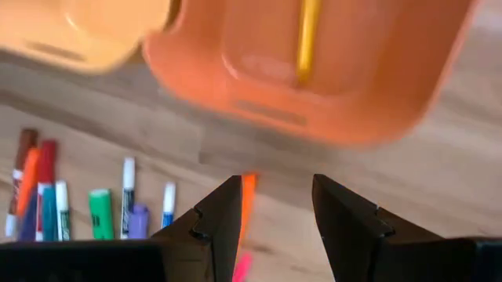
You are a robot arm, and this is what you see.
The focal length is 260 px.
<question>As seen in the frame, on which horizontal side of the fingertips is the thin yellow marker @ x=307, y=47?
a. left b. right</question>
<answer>b.</answer>
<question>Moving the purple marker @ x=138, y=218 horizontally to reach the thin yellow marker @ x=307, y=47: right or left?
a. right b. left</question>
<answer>a.</answer>
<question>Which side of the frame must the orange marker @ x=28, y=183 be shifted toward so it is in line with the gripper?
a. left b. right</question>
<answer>b.</answer>
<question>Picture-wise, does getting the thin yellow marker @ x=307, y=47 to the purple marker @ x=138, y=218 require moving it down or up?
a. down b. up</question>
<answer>a.</answer>
